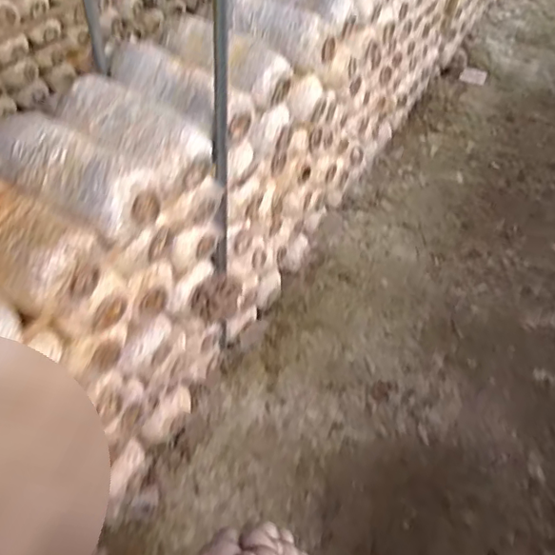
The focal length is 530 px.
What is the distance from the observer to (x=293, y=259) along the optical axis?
173.6 centimetres

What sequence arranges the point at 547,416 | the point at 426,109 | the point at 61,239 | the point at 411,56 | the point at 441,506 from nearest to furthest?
1. the point at 61,239
2. the point at 441,506
3. the point at 547,416
4. the point at 411,56
5. the point at 426,109

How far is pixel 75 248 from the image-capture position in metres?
0.722

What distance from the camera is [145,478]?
1359mm

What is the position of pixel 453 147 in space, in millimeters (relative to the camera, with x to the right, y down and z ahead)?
(784, -588, 2342)

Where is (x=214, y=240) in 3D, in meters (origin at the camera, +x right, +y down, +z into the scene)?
(-0.136, -0.084, 1.145)

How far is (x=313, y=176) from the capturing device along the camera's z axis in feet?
5.258

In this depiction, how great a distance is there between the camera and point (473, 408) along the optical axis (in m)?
1.545

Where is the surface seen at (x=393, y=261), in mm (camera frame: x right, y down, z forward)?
(409, -65, 1889)

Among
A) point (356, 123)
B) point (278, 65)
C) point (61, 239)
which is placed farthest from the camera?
point (356, 123)

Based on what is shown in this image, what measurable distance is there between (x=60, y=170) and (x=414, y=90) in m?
1.861

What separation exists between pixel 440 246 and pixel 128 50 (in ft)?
4.311

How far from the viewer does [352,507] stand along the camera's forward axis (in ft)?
4.539

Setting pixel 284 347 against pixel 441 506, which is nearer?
pixel 441 506

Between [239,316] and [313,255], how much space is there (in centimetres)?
49.6

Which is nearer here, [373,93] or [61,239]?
[61,239]

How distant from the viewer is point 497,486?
1.428 m

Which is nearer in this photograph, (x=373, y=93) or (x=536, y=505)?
(x=536, y=505)

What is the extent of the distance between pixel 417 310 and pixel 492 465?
19.35 inches

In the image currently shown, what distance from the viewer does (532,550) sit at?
1332 mm

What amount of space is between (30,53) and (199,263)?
4.429 ft

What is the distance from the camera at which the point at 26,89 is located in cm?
197.9

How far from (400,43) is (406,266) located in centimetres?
79.6
